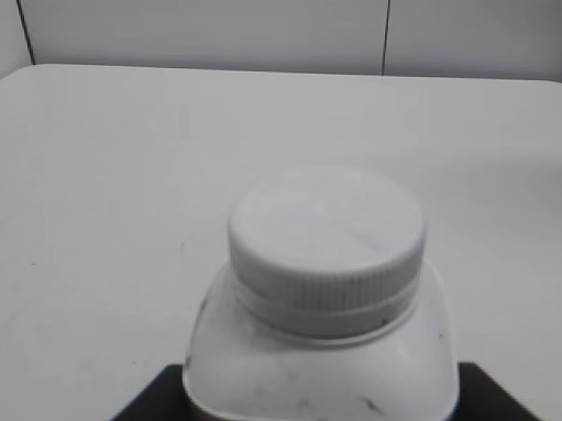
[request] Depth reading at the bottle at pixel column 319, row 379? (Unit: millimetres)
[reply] 97 mm
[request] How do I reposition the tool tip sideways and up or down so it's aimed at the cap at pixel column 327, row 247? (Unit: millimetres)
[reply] right 1 mm; up 39 mm
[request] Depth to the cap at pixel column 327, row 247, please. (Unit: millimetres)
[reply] 93 mm
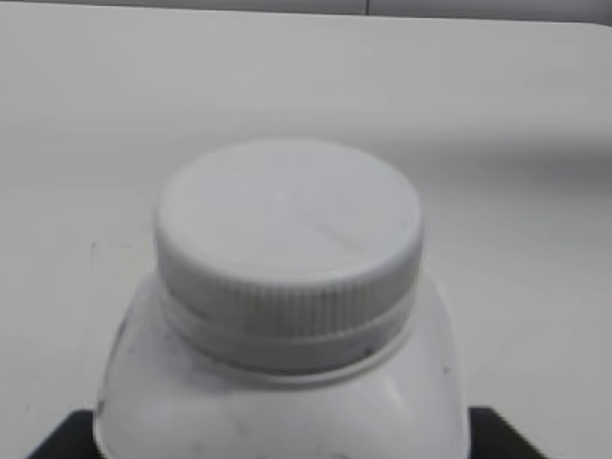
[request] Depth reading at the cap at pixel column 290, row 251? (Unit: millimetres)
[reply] 93 mm
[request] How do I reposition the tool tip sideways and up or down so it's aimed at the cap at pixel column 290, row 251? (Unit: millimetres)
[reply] right 1 mm; up 39 mm
